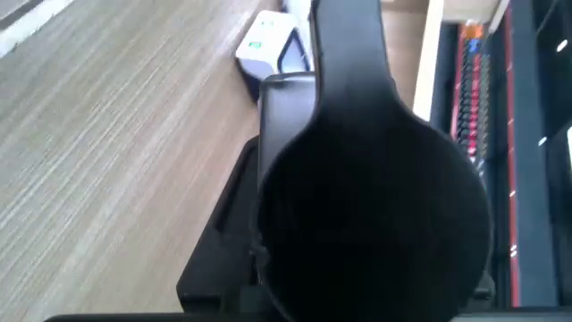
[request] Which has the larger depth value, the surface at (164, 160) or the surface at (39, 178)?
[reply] the surface at (164, 160)
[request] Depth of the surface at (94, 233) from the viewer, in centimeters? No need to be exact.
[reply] 23 cm
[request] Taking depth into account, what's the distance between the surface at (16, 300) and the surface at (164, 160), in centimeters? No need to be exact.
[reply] 14 cm
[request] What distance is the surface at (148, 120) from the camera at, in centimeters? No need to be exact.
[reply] 26 cm
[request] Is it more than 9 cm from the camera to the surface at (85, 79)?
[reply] yes
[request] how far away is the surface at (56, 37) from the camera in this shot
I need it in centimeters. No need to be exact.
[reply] 18 cm
